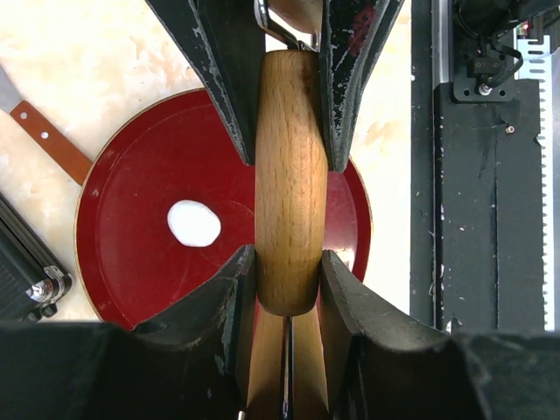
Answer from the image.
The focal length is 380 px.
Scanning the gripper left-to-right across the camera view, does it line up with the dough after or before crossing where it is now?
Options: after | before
before
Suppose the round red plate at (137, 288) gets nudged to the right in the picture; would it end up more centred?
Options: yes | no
yes
